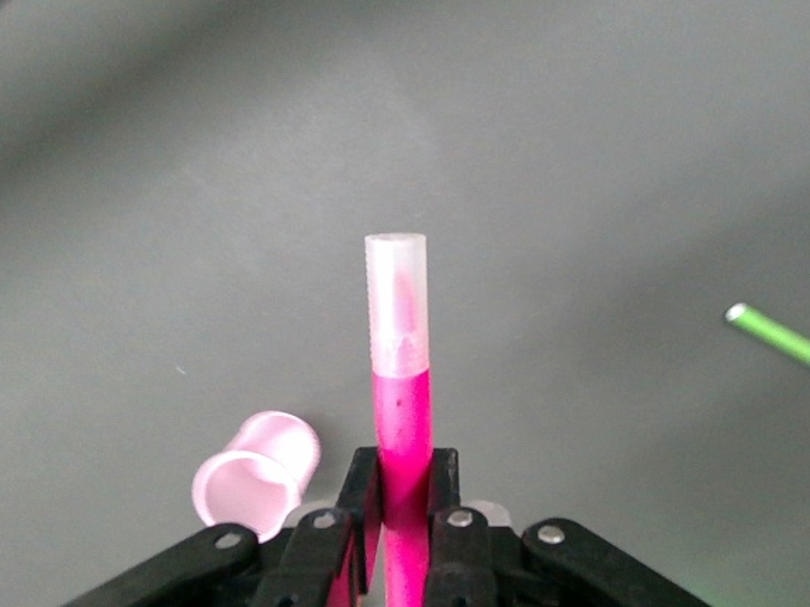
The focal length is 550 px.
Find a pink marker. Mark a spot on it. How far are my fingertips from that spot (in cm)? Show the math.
Where the fingertips would meet: at (407, 504), depth ≈ 16.4 cm
Pink marker: at (398, 392), depth ≈ 14.1 cm
Ahead = object depth - fingertip depth = 14.1 - 16.4 = -2.3 cm
Right of the fingertips ≈ -0.1 cm
Down from the fingertips ≈ -3.8 cm
Total distance = √(ahead² + right² + down²) = √((-2.3)² + (-0.1)² + (-3.8)²) = 4.4 cm
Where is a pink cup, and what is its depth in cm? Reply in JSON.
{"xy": [253, 474], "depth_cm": 55.4}
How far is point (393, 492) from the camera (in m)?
0.15
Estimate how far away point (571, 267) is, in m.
0.53
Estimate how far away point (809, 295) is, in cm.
53.1
